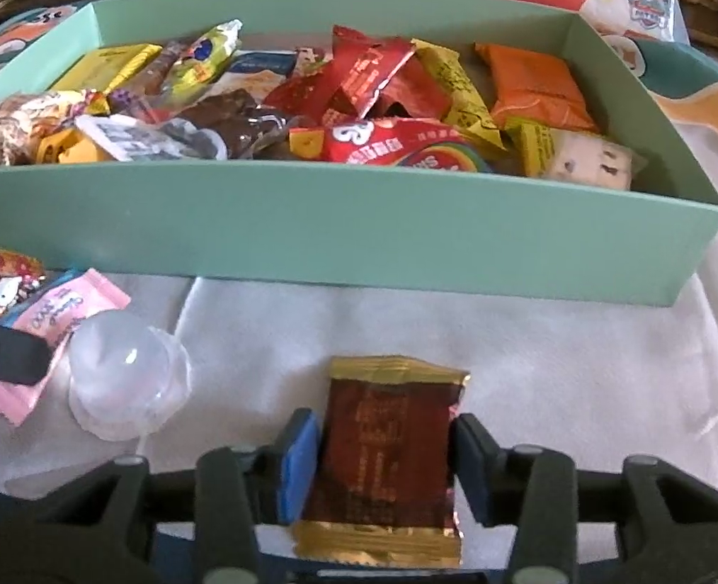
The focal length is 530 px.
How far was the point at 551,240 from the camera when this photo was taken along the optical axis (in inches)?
7.38

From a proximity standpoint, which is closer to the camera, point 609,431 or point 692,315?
point 609,431

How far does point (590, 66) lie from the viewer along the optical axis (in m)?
0.306

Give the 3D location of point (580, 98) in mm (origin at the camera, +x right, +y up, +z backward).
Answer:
(135, 121, -290)

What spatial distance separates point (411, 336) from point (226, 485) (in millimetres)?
127

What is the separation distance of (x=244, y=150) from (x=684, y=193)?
0.199m

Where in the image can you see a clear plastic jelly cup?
(126, 374)

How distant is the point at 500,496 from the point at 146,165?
0.156m

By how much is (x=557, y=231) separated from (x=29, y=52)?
0.340 meters

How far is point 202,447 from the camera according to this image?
165 millimetres

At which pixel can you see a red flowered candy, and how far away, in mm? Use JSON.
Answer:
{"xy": [9, 274], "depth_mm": 198}

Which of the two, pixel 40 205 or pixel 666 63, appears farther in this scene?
pixel 666 63

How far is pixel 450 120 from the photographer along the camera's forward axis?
273 millimetres

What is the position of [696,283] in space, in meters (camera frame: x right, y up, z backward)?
(0.164, 0.005, -0.220)

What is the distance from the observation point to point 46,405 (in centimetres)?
16.9

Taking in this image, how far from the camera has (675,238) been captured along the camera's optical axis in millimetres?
181

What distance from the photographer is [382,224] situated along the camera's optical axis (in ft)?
0.619

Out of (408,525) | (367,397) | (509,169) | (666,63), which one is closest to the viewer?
(408,525)

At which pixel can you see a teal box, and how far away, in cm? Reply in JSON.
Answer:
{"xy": [292, 228], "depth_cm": 19.2}

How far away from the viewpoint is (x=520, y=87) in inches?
11.53
